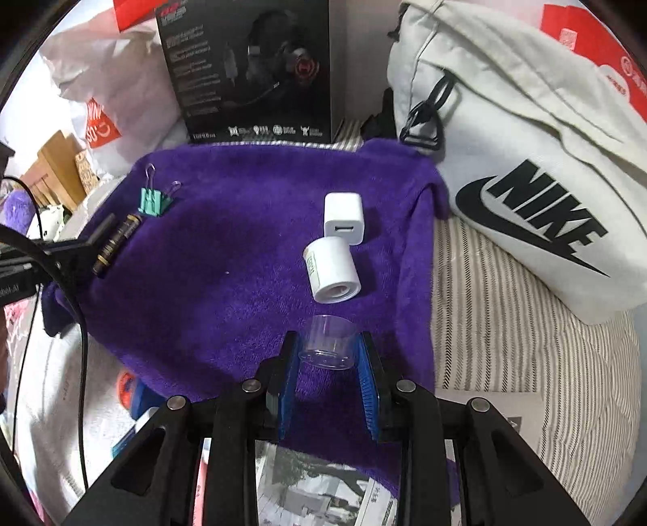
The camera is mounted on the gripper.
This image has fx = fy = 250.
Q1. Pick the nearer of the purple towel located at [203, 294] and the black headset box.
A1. The purple towel

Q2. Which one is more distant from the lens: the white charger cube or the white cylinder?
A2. The white charger cube

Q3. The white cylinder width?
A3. 0.027 m

